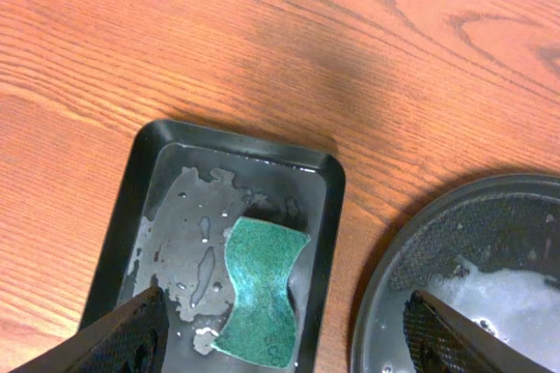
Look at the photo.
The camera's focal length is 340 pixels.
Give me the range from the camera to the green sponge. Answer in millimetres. 272 mm
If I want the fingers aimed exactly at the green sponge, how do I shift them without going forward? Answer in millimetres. 25 mm left / 158 mm down
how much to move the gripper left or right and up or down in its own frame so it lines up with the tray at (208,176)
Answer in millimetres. 75 mm left / 62 mm down
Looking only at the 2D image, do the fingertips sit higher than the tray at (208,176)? no
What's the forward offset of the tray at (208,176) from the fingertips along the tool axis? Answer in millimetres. 226 mm
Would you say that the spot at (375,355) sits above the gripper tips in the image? no
